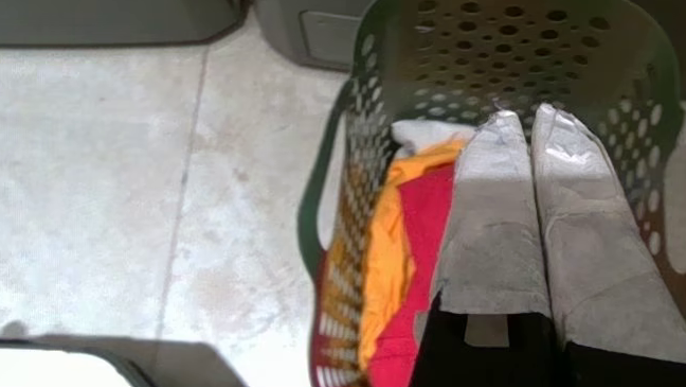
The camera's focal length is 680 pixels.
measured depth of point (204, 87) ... 0.880 m
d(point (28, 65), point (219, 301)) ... 0.380 m
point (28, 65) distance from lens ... 0.903 m
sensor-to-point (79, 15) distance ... 0.819 m
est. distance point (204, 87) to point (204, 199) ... 0.144 m
